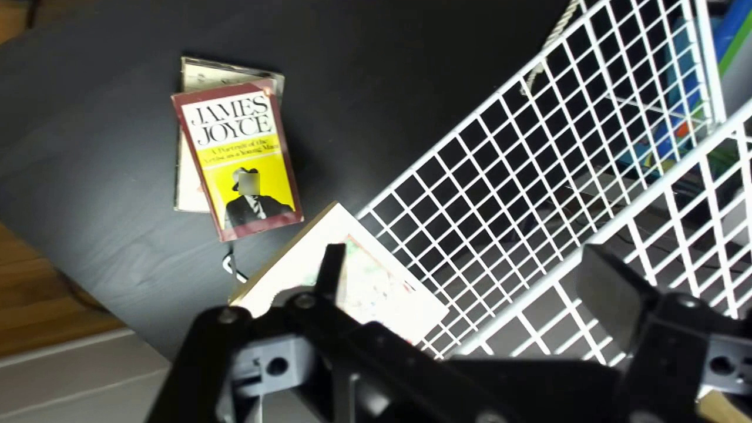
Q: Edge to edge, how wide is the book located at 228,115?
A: Something like 103 millimeters.
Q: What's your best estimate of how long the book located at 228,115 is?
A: About 178 millimeters.
